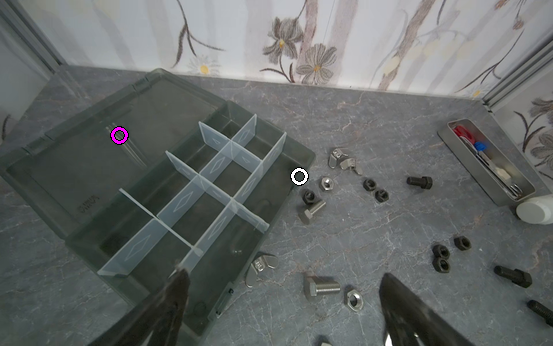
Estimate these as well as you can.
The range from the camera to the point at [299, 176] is 31.6 centimeters.
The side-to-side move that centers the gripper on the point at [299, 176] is 3.0 centimeters right.
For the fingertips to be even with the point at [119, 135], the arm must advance 28.5 centimeters.
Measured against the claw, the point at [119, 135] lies left.
